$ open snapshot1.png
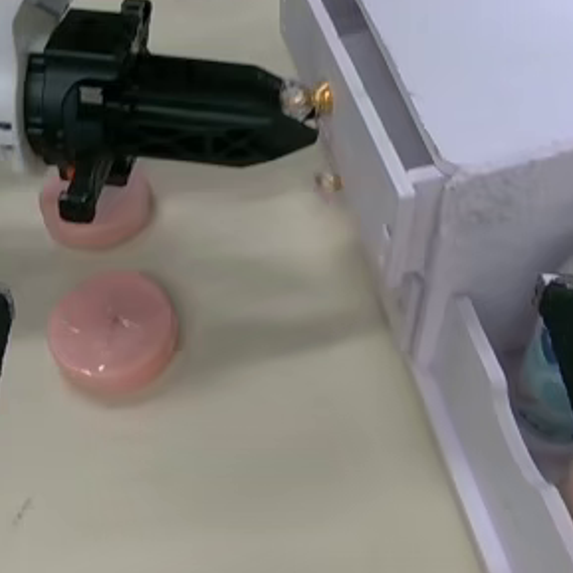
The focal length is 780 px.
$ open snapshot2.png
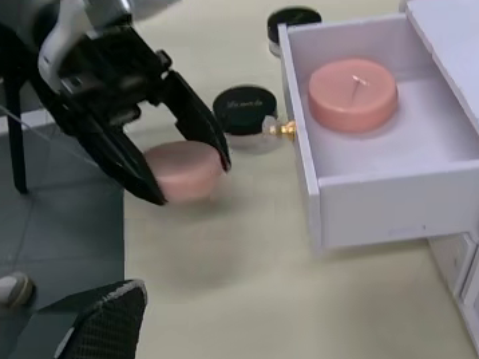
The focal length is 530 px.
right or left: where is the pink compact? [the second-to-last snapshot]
Left
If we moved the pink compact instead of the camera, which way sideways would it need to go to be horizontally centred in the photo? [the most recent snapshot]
Left
